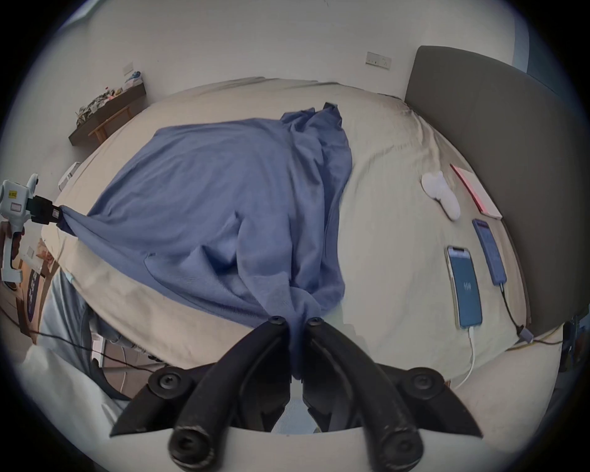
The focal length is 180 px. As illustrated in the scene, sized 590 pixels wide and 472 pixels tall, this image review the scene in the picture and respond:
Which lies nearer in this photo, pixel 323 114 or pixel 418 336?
pixel 418 336

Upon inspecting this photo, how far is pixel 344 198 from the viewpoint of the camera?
11.47 inches

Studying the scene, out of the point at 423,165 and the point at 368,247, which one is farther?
the point at 423,165

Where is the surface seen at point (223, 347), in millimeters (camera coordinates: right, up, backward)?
(-81, -126, -163)

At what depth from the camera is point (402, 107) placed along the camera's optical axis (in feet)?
2.48

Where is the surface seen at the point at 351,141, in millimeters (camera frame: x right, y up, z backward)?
(149, 249, -408)

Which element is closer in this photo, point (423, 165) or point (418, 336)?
point (418, 336)

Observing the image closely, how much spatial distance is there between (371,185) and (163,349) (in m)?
0.43

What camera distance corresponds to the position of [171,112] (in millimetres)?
608

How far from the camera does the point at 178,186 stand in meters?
0.29

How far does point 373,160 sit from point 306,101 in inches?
18.19

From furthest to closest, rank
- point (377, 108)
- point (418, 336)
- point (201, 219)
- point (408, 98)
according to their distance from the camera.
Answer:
point (408, 98), point (377, 108), point (201, 219), point (418, 336)

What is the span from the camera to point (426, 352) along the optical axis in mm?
157

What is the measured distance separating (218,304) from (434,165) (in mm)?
615

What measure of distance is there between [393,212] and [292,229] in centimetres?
18.9

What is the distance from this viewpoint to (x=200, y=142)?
379 millimetres

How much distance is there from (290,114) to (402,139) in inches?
14.74

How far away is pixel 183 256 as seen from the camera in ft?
0.67

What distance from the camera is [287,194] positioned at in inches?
10.34

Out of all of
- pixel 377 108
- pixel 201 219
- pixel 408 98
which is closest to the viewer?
pixel 201 219

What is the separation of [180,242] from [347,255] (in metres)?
0.23

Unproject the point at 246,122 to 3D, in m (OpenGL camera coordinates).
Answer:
(-0.138, 0.320, -0.421)

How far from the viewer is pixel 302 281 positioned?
0.632 ft
